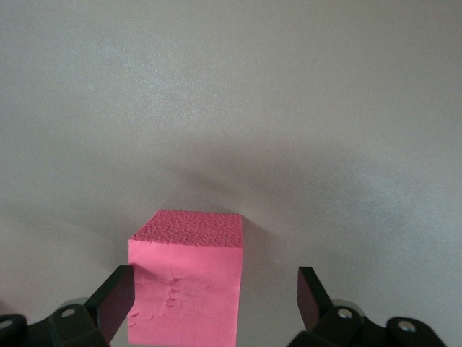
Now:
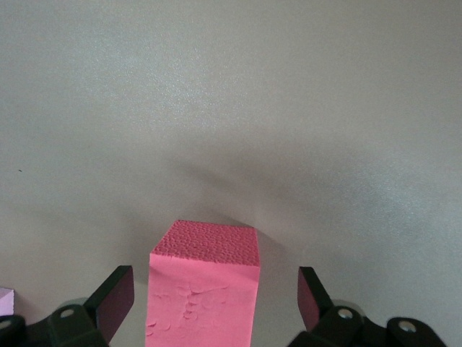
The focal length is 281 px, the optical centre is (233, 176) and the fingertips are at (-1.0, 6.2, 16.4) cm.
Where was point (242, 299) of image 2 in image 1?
[226, 283]
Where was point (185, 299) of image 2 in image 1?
[167, 286]
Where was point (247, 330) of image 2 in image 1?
[232, 315]
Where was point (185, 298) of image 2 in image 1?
[168, 284]
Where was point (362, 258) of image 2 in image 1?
[347, 248]
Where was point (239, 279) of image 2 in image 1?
[222, 262]
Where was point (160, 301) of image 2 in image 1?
[142, 288]
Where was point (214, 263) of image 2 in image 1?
[196, 247]
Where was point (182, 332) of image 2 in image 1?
[166, 321]
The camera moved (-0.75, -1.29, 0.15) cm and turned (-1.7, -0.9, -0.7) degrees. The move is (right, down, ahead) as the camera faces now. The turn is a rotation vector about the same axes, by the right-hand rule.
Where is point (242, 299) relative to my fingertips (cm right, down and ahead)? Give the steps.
Match in image 1: (226, 283)
Lens distortion: small
With the camera's turn undone = (226, 283) rotated by (1.7, 0.9, 0.7) degrees = (229, 273)
Shift in y = 273 - 299 = -26 px
Pixels from centre = 273 - 176 = 97 px
Depth = (focal length * move down - pixels from centre * move ahead) / shift = (281 * (-1.29) - 97 * 0.15) / (-26) = (-362.49 - 14.55) / (-26) = -377.04 / (-26) = 14.5 cm
Right of the camera = (x - centre x) * depth / focal length = (242 - 233) * 14.5 / 281 = 0.5 cm
Down from the camera = (y - centre y) * depth / focal length = (299 - 176) * 14.5 / 281 = 6.3 cm
Offset = (right, down, depth) - fingertips = (0.5, 6.3, 14.5) - (-1.0, 6.2, 16.4) = (1.5, 0.1, -1.9) cm
Between the fingers? yes
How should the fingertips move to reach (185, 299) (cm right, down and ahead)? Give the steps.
Match in image 1: (167, 286)
Lens distortion: small
With the camera's turn undone = (167, 286) rotated by (1.7, 0.9, 0.7) degrees = (171, 275)
Shift in y = 275 - 299 = -24 px
Pixels from centre = 275 - 176 = 99 px
Depth = (focal length * move down - pixels from centre * move ahead) / shift = (281 * (-1.29) - 99 * 0.15) / (-24) = (-362.49 - 14.85) / (-24) = -377.34 / (-24) = 15.7 cm
Right of the camera = (x - centre x) * depth / focal length = (185 - 233) * 15.7 / 281 = -2.7 cm
Down from the camera = (y - centre y) * depth / focal length = (299 - 176) * 15.7 / 281 = 6.9 cm
Offset = (right, down, depth) - fingertips = (-2.7, 6.9, 15.7) - (-1.0, 6.2, 16.4) = (-1.7, 0.7, -0.7) cm
Between the fingers? yes
